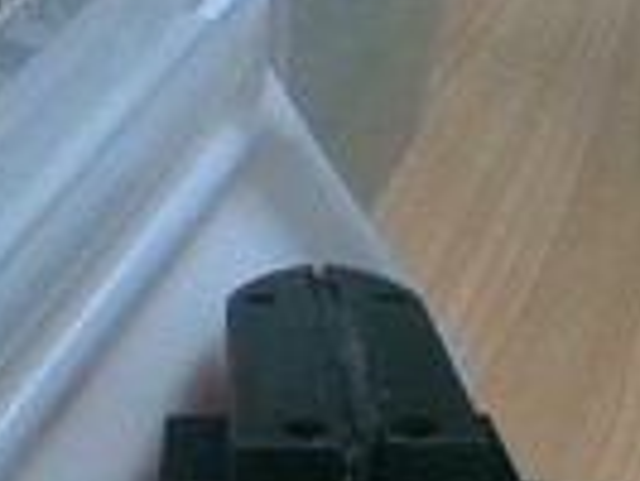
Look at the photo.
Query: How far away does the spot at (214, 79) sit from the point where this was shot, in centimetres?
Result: 9.0 cm.
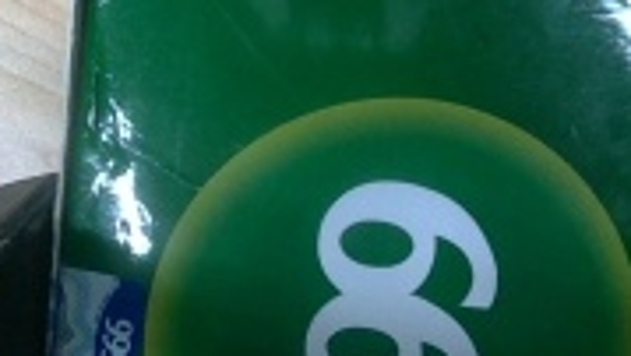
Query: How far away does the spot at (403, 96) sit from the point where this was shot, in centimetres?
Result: 8.1 cm.
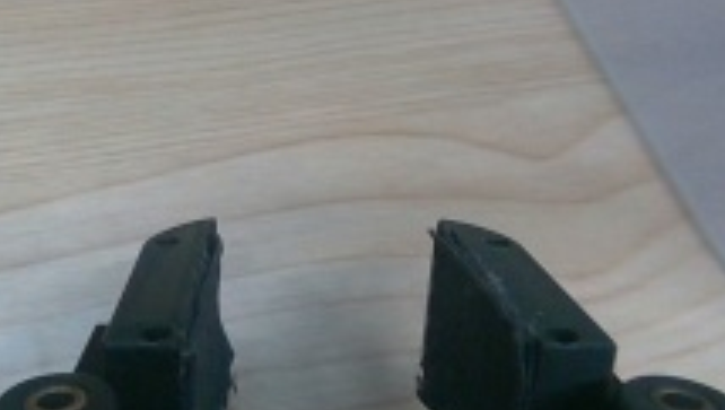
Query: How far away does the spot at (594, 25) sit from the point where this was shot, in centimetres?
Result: 16.3 cm.
